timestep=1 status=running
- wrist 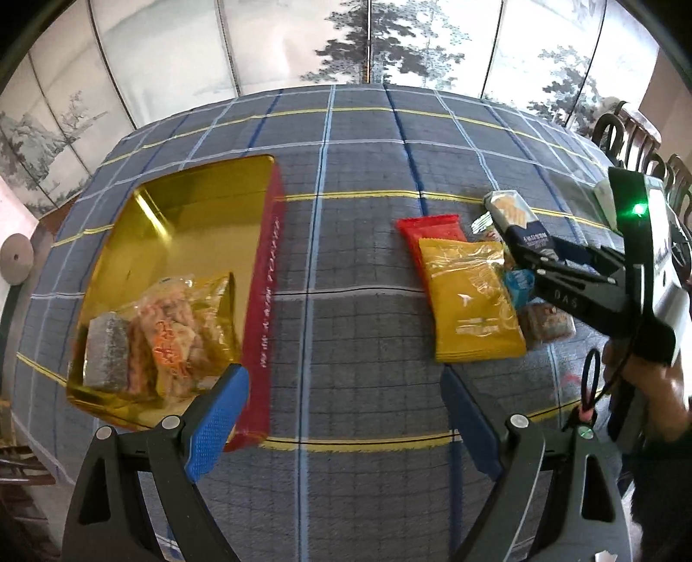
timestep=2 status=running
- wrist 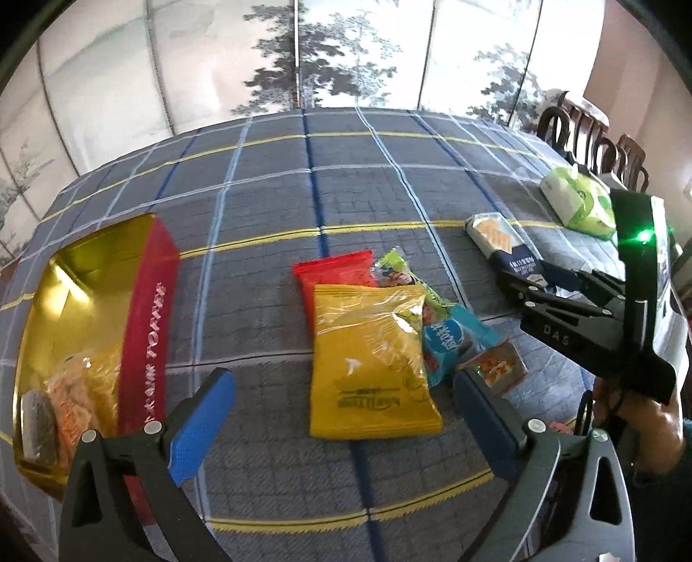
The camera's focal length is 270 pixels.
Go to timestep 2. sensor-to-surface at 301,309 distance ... 187 mm.
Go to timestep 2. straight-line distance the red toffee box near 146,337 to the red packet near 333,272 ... 142 mm.
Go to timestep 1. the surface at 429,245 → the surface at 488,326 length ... 78 mm.
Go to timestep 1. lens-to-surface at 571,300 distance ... 128 mm.
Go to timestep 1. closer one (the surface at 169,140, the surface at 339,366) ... The surface at 339,366.
